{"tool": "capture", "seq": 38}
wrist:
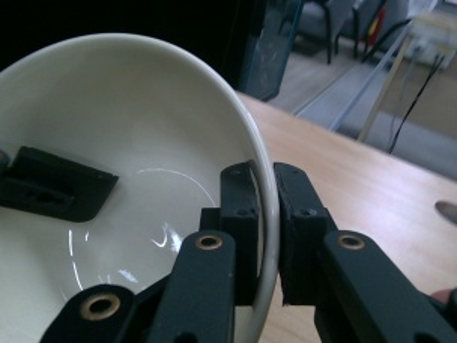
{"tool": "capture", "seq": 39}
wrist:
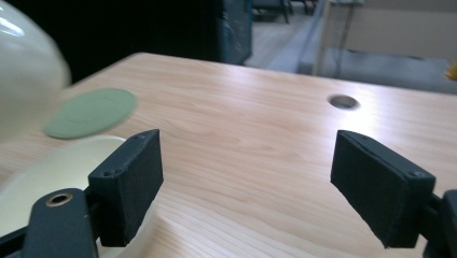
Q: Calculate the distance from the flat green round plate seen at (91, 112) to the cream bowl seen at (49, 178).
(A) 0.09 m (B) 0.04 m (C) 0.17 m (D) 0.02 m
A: C
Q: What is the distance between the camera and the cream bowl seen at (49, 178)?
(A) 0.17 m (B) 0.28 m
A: B
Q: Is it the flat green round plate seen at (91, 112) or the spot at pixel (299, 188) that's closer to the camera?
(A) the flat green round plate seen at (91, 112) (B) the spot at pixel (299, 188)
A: B
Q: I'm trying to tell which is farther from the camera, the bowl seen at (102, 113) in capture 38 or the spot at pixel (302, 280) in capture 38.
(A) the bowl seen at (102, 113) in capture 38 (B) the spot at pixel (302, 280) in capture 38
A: A
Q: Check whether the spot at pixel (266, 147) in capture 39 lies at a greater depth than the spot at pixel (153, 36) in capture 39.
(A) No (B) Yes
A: A
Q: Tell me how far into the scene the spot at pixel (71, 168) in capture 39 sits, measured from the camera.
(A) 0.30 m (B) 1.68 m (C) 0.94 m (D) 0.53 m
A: A
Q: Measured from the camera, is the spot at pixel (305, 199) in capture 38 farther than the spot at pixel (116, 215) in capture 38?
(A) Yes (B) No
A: B
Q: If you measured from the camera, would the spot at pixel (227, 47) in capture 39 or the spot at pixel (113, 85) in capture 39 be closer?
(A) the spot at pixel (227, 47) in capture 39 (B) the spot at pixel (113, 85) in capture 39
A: B
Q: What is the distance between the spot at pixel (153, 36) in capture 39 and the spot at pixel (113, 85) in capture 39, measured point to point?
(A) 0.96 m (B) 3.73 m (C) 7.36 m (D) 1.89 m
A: A
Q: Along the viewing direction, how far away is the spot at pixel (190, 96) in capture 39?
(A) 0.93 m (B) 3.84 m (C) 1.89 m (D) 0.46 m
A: D
